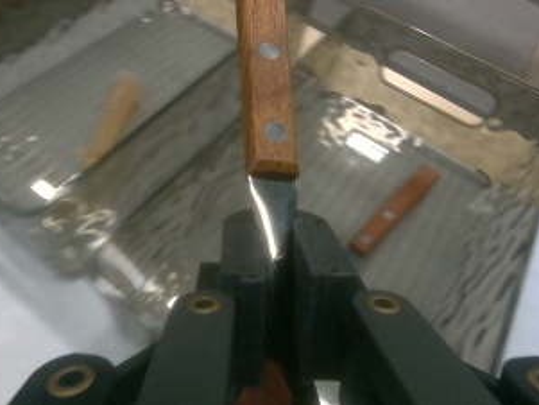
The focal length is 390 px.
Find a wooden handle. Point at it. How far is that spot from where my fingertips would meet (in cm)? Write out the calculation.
Where the fingertips would meet: at (268, 238), depth ≈ 11.2 cm
Wooden handle: at (262, 33), depth ≈ 9.1 cm
Ahead = object depth − fingertip depth = 9.1 − 11.2 = -2.1 cm
Right of the fingertips ≈ -0.3 cm
Down from the fingertips ≈ -4.9 cm
Distance = √(ahead² + right² + down²) = √((-2.1)² + (-0.3)² + (-4.9)²) = 5.3 cm
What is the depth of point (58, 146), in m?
0.271
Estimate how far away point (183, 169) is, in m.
0.260
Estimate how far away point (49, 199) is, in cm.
16.4
